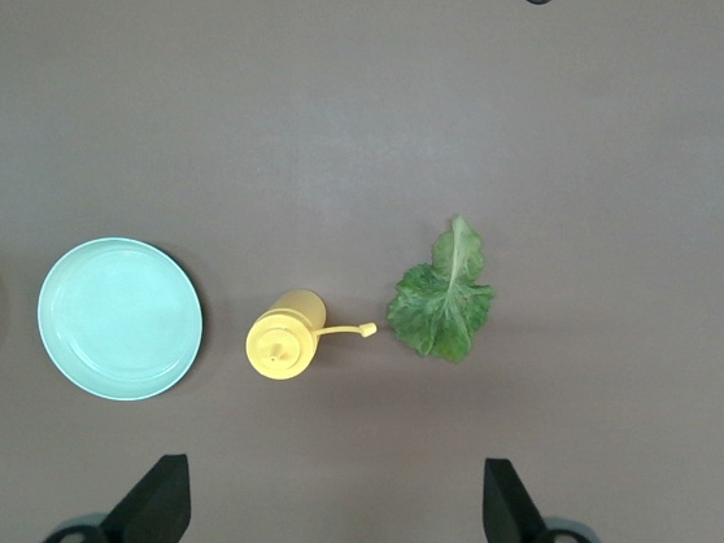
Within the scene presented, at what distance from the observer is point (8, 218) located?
0.620m

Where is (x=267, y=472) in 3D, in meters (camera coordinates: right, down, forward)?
(-0.121, 0.259, 0.639)

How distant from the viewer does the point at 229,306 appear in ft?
2.032

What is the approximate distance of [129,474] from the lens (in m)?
0.647

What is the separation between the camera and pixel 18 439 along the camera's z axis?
25.52 inches

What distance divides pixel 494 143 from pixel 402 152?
0.355 feet

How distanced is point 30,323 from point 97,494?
0.239 m

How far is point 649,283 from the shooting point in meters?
0.596

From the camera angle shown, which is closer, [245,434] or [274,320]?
[274,320]

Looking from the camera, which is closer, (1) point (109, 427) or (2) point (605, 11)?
(2) point (605, 11)

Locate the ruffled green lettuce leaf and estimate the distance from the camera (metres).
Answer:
[443, 300], 0.591 metres

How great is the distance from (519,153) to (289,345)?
352mm

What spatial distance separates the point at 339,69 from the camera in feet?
1.926

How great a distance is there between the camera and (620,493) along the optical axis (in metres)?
0.624

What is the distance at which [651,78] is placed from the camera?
1.882ft

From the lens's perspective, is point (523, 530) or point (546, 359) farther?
point (546, 359)

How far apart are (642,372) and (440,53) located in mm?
457

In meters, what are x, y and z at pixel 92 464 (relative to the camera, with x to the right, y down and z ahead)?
(-0.350, 0.252, 0.648)
